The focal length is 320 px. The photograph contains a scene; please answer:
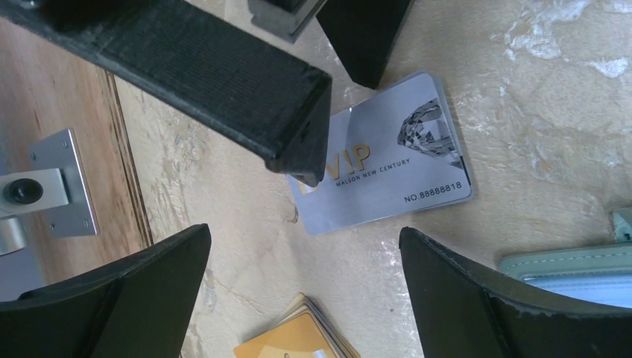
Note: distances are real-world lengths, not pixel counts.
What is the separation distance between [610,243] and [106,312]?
6.70 inches

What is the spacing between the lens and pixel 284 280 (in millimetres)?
209

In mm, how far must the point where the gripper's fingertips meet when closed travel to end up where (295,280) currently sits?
69

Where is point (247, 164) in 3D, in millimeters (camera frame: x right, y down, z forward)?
(-48, -11, 207)

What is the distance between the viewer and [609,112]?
0.116m

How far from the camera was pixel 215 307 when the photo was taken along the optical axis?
0.250m

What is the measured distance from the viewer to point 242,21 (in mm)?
189

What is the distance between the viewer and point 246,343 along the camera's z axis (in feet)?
0.739

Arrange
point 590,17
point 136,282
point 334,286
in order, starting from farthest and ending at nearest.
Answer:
1. point 334,286
2. point 590,17
3. point 136,282

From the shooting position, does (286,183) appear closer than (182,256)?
No

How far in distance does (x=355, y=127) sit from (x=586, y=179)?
0.311 feet

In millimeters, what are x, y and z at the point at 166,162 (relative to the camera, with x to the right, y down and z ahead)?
(-120, -15, 248)

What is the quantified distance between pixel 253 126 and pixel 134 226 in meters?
0.253

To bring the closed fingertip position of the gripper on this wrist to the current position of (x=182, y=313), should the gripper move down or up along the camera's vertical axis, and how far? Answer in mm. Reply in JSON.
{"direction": "down", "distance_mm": 25}

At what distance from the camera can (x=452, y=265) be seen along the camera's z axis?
9.6 cm

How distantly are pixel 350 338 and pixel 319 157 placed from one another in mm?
133

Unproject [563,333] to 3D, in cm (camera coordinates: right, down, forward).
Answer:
(3.9, 2.4, 5.1)

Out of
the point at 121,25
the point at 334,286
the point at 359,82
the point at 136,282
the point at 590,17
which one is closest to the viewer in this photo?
the point at 121,25

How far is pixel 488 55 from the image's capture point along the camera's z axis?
13.1 cm

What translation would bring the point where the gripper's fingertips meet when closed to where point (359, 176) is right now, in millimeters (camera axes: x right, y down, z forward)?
(26, -27, 6)

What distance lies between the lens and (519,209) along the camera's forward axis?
13.6 centimetres

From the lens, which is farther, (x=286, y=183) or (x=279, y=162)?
(x=286, y=183)

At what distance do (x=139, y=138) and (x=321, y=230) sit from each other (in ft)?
0.600

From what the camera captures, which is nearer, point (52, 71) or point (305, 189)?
point (305, 189)

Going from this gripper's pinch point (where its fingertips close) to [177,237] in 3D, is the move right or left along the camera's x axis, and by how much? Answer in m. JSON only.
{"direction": "left", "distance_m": 0.047}

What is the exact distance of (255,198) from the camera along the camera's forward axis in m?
0.208

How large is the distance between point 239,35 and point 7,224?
322 mm
